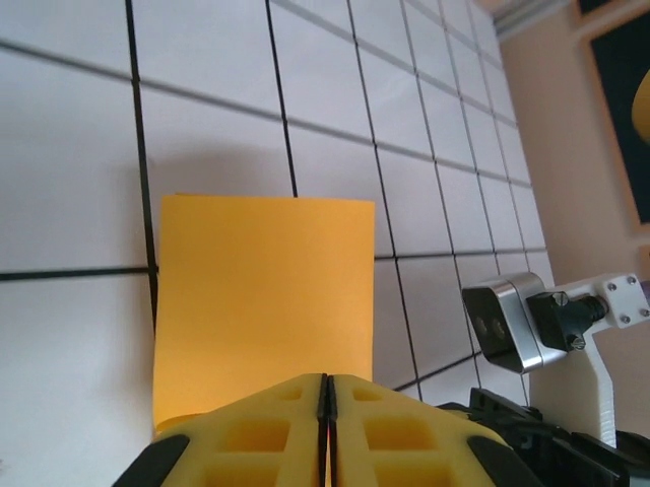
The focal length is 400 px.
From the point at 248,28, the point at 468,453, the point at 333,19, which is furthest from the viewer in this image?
the point at 333,19

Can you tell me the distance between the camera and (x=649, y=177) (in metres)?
0.59

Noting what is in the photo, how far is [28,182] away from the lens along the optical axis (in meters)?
0.17

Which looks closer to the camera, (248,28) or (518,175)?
(248,28)

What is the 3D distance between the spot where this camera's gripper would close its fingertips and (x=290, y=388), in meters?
0.01

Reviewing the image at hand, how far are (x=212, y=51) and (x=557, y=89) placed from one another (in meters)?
0.64

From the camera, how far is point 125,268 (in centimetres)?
18.6

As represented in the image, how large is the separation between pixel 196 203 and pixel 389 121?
252 millimetres

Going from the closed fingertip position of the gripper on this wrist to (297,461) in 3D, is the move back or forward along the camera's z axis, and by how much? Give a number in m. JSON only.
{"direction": "back", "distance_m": 0.036}

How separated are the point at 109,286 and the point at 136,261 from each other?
0.02 m

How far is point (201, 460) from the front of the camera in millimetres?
58

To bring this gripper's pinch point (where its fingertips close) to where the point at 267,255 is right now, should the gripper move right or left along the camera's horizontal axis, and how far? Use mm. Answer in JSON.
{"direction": "left", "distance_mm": 25}

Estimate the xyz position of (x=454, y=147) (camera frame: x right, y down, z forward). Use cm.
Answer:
(15.0, -11.3, 45.9)

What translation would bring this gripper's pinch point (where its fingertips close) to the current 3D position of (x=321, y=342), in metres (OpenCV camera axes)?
(-0.002, 0.007, 0.079)

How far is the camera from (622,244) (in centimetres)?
60.3

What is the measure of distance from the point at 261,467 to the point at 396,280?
27.9 cm

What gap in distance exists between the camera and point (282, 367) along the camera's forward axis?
6.68 inches

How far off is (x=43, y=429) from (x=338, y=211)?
5.71 inches

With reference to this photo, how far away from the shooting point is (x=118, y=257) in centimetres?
18.5

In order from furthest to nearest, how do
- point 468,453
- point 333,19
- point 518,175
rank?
point 518,175 > point 333,19 > point 468,453

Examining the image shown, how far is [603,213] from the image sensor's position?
62.0 cm

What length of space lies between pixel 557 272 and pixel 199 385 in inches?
25.61

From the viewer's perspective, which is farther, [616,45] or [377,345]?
[616,45]

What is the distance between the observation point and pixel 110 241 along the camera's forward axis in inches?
7.23

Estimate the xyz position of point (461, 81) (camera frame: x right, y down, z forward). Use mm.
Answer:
(180, -213, 519)

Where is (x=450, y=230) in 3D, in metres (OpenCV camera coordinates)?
(0.130, -0.015, 0.410)

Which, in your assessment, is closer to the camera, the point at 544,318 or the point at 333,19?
the point at 544,318
